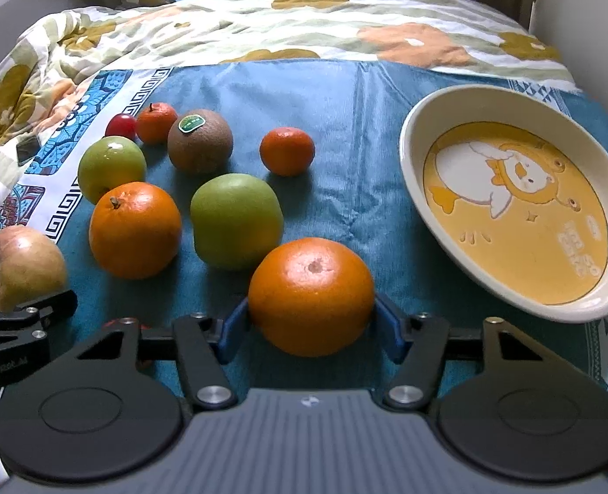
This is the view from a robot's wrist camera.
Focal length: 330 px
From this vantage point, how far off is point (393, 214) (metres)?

0.199 m

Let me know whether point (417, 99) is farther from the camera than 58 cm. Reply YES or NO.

NO

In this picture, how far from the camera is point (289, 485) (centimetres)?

3.8 cm

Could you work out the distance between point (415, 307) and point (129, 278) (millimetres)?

166 mm

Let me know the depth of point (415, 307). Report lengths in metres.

0.170 m

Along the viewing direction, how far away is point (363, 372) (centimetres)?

15.5 cm

